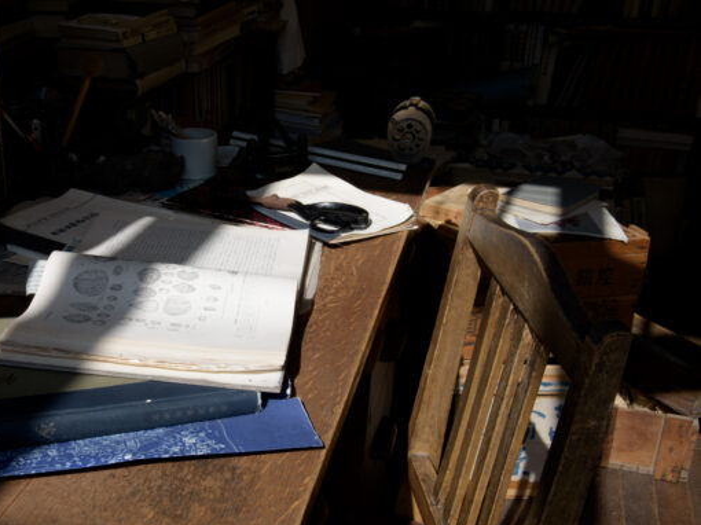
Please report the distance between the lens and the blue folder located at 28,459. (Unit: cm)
approx. 80.8 cm
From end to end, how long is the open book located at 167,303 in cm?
approx. 24.9 cm
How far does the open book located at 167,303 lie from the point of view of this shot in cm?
approx. 94.5 cm
